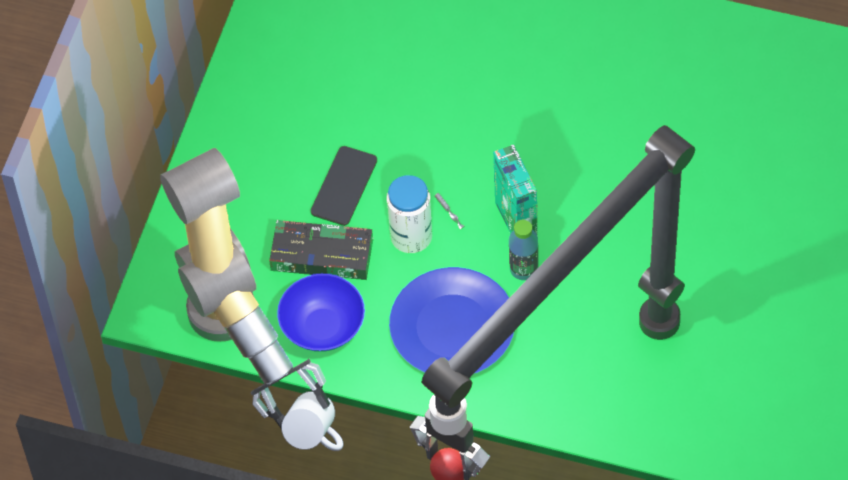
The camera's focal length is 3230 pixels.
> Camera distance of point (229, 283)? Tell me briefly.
Roughly 514 centimetres from the viewpoint.
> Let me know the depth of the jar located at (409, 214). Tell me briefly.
About 540 centimetres from the camera.
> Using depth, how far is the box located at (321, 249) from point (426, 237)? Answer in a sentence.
They're about 18 centimetres apart.
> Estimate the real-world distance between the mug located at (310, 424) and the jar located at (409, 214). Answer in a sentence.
I get 44 centimetres.
